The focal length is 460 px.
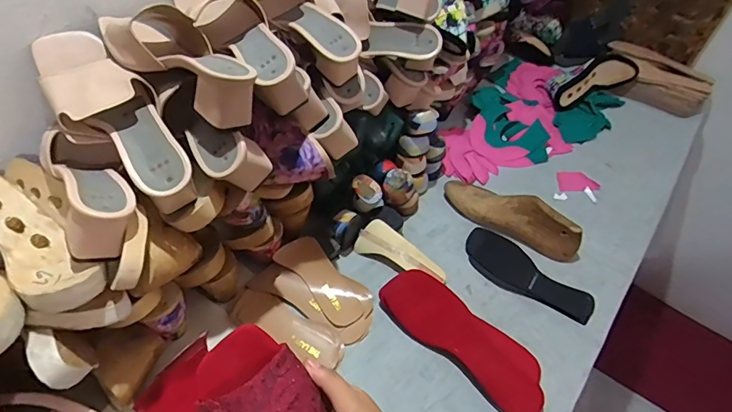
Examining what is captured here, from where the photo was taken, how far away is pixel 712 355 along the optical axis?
1.590 meters

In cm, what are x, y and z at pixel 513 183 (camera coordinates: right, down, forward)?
(29.3, -4.4, 91.1)

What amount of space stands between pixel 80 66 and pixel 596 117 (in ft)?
3.359

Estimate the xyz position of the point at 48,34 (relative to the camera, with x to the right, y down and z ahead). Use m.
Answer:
(-0.358, -0.194, 0.518)

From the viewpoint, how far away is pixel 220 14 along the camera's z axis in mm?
614

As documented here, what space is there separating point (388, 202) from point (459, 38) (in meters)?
0.326

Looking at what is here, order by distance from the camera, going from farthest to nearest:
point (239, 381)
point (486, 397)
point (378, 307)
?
point (378, 307)
point (486, 397)
point (239, 381)

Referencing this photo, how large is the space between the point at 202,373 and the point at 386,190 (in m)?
0.473

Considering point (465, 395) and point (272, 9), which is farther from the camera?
point (272, 9)

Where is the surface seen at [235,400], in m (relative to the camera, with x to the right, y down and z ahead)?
(-0.097, 0.144, 0.341)

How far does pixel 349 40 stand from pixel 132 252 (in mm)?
379

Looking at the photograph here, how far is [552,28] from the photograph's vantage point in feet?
4.078

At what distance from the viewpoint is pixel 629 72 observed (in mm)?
1121

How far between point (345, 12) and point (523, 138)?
474 mm

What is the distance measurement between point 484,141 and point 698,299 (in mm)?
1200

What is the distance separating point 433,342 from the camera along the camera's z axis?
63.1 centimetres

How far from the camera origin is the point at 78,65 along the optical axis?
532 mm

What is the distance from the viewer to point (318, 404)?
1.181 ft

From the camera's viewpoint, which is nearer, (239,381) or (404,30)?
(239,381)

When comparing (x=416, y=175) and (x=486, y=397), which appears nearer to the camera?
(x=486, y=397)

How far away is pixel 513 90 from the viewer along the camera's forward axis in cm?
115.9

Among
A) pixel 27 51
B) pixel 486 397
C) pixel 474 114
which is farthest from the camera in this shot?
pixel 474 114

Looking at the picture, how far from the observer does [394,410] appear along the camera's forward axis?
1.908 ft
